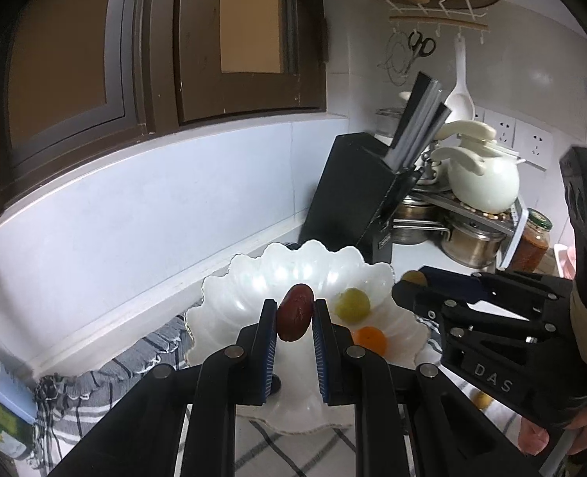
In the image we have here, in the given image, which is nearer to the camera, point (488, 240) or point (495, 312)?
point (495, 312)

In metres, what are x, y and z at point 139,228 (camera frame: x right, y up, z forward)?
(-0.199, 0.014, 0.266)

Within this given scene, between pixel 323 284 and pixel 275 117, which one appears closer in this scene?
pixel 323 284

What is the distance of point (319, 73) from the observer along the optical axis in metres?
0.460

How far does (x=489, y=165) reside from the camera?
286mm

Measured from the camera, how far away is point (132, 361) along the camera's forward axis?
0.249m

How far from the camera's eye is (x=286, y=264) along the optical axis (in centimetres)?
37.1

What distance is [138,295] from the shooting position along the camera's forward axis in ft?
0.956

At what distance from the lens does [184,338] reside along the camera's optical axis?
29.6cm

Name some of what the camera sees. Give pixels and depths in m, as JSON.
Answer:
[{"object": "checked cloth", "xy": [297, 449], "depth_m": 0.177}, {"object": "green grape", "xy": [351, 304], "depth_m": 0.295}, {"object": "small orange fruit", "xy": [369, 338], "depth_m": 0.252}, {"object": "dark red date", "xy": [296, 312], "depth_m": 0.114}]

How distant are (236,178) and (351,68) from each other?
0.372m

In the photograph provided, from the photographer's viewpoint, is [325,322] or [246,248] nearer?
[325,322]

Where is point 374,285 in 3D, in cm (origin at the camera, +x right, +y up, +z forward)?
(11.6, -6.7, 32.8)

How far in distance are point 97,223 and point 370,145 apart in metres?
0.377

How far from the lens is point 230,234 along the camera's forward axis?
15.13 inches

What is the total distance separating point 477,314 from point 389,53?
0.586m

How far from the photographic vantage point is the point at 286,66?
41.7 cm

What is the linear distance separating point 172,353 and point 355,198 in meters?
0.342
